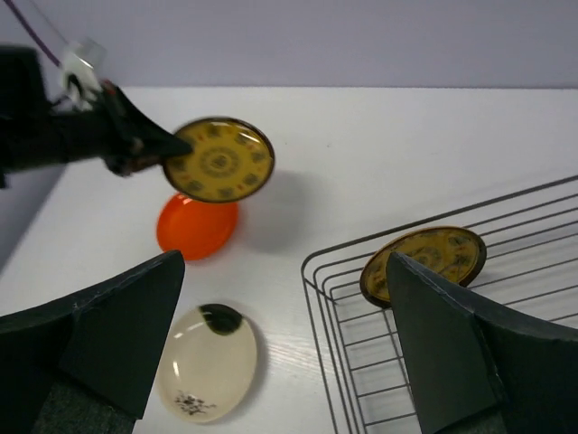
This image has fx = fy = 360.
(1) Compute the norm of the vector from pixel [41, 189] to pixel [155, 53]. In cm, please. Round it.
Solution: 39 centimeters
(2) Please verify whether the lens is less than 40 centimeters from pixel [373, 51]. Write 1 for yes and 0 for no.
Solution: 0
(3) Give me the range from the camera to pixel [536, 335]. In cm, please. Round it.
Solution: 6 centimeters
